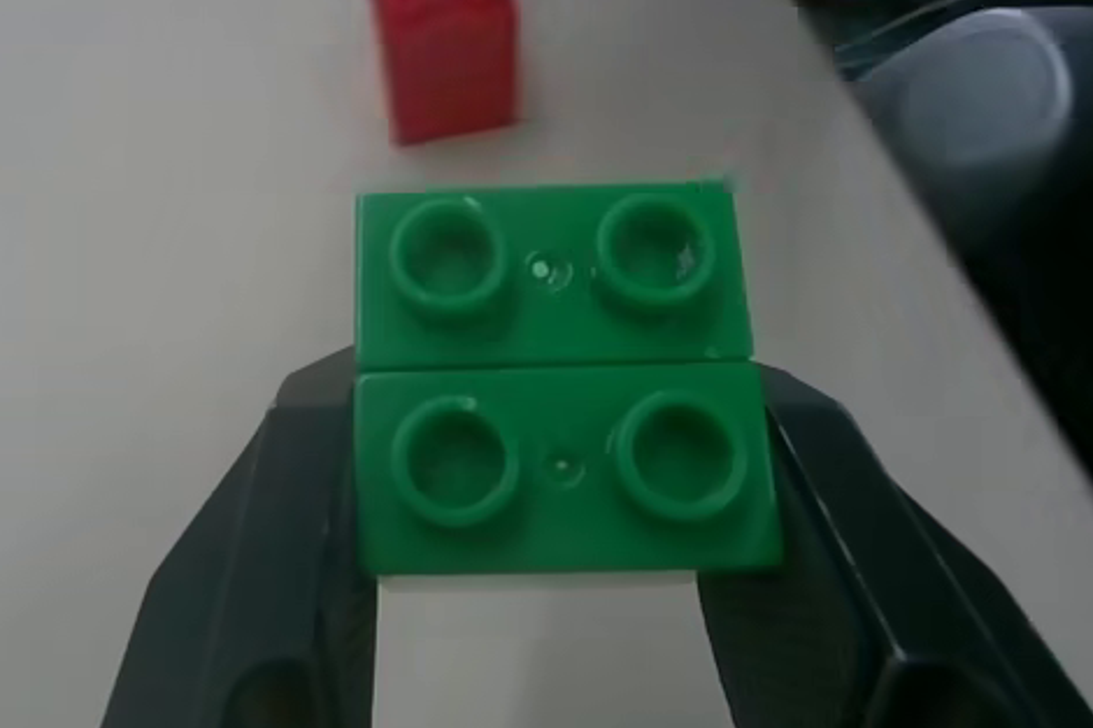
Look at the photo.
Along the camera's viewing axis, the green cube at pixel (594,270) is 3.1 in out.
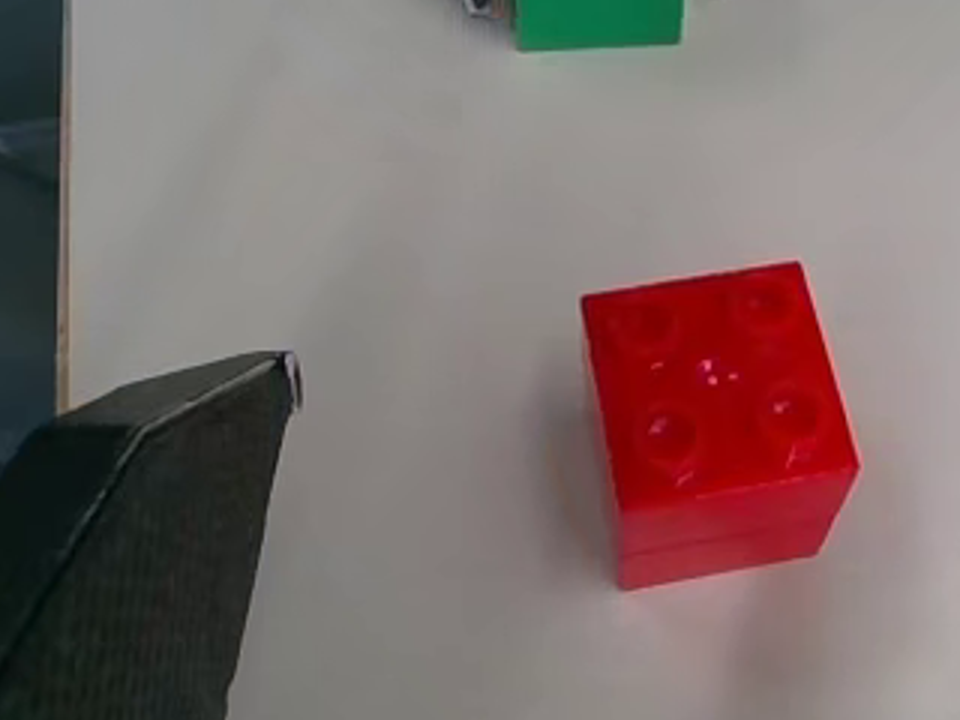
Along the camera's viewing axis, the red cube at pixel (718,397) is 5.7 in out.
